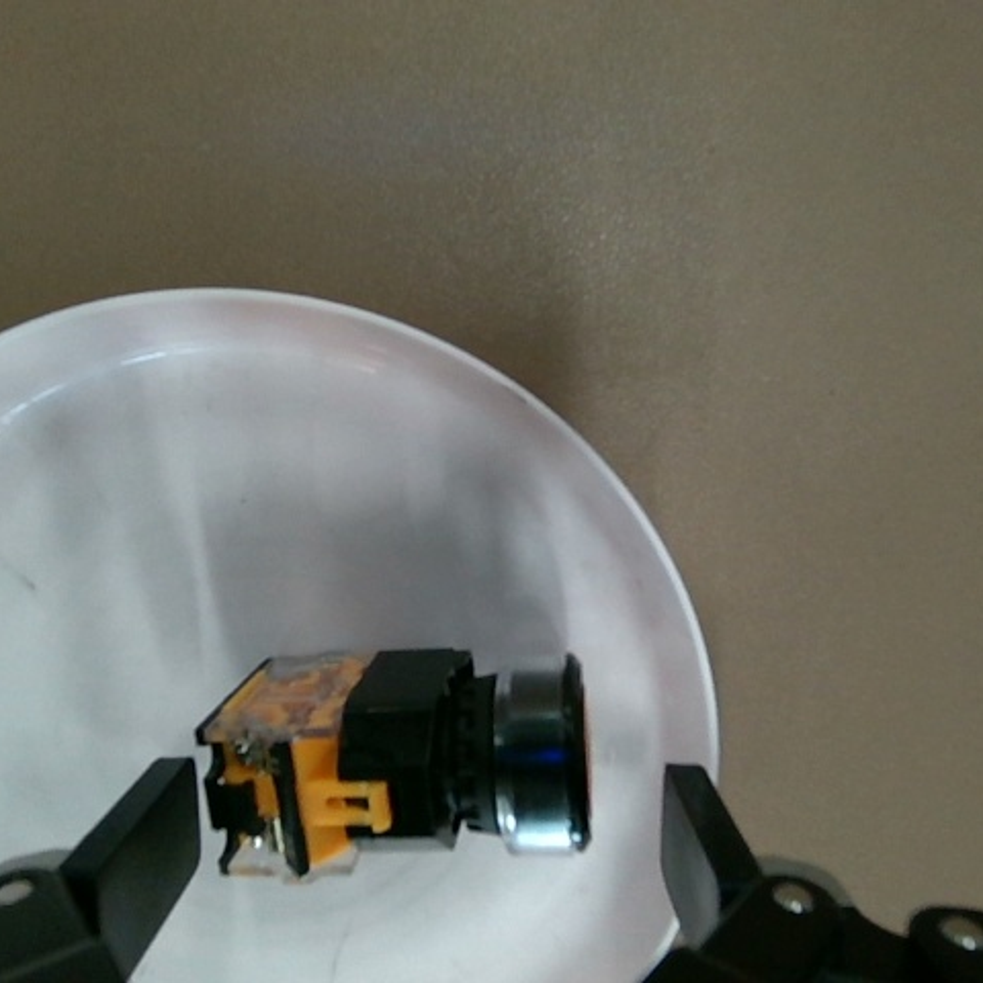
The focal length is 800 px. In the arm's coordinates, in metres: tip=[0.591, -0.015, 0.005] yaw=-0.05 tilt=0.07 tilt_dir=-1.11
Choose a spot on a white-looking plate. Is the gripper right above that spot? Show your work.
White-looking plate: pixel (154, 492)
Spot straight below the gripper: (438, 783)
Gap right in the picture ≈ -0.055 m
Gap up in the picture ≈ 0.061 m
Picture right, in the arm's axes = (cos(yaw), sin(yaw)) = (cos(-0.05), sin(-0.05)) = (0.999, -0.050)
Picture up, in the arm's axes = (-sin(yaw), cos(yaw)) = (0.050, 0.999)
Move = gap right * picture right + gap up * picture up = -0.055 * (0.999, -0.050) + 0.061 * (0.050, 0.999) = (-0.052, 0.064) m
New position = tip + move = (0.591, -0.015) + (-0.052, 0.064) = (0.539, 0.049) m
Length of the move = sqrt((-0.052)^2 + 0.064^2) = 0.082 m
Lined up (within 0.02 m)? 0.082 >= 0.02, so no
